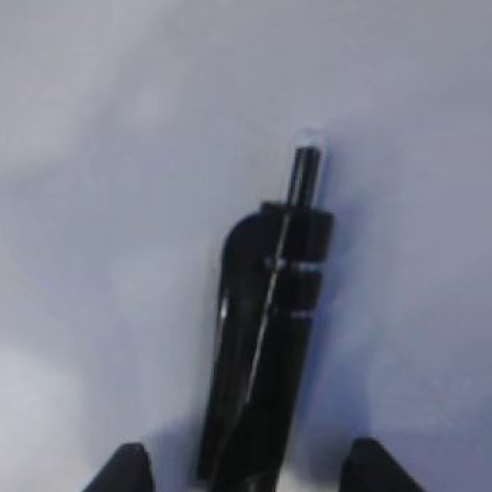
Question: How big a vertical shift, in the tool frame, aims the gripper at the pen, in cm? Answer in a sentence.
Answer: In the end effector frame, the vertical misalignment between the approach axis and the pen is 2.0 centimeters up.

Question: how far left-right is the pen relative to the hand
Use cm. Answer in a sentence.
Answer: The sideways correction needed to align the end effector with the pen is 0.3 centimeters right.

